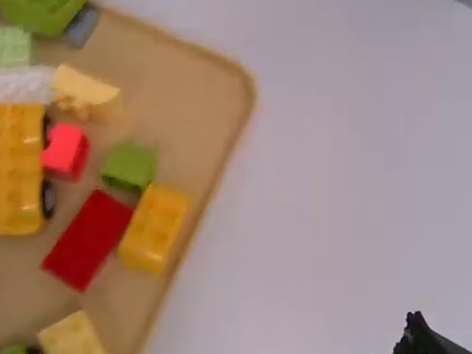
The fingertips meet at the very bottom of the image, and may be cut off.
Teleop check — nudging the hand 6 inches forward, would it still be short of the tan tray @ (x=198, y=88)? yep
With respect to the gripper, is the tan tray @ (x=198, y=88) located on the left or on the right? Easy: right.
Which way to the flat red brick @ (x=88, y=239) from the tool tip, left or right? Left.
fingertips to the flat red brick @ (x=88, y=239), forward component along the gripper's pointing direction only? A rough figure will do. It's 18 centimetres.
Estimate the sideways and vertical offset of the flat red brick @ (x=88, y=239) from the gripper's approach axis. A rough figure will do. Go 6 centimetres left and 8 centimetres down.
